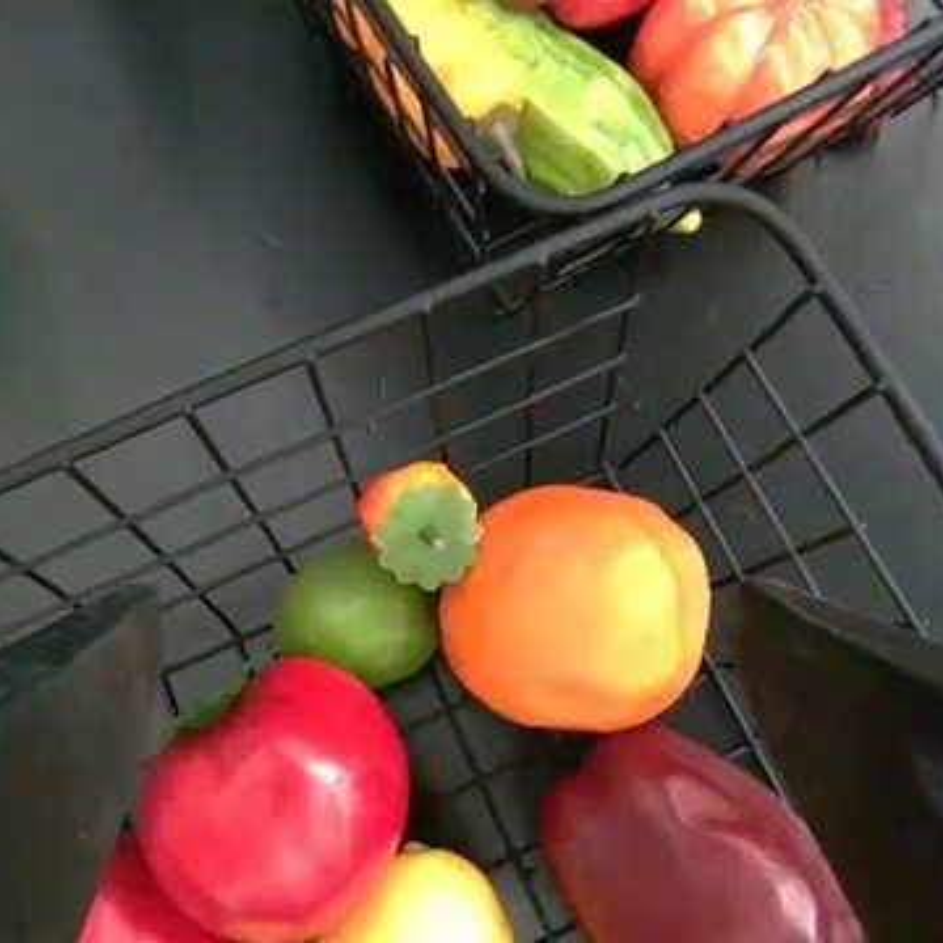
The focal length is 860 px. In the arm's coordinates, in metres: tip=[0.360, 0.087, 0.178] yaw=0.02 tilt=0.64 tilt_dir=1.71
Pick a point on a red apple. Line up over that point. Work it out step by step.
Red apple: pixel (276, 792)
Where the gripper would land: (461, 670)
Error right in the picture ≈ -0.045 m
Error up in the picture ≈ -0.030 m
Picture right, in the arm's axes = (cos(yaw), sin(yaw)) = (cos(0.02), sin(0.02)) = (1.000, 0.020)
Picture up, in the arm's axes = (-sin(yaw), cos(yaw)) = (-0.020, 1.000)
Move = error right × picture right + error up × picture up = -0.045 × (1.000, 0.020) + (-0.030) × (-0.020, 1.000) = (-0.044, -0.031) m
New position = tip + move = (0.360, 0.087) + (-0.044, -0.031) = (0.316, 0.056) m
Distance to move = √((-0.044)² + (-0.031)²) = 0.054 m
Lined up before moving (within 0.02 m)? 0.054 ≥ 0.02, so no
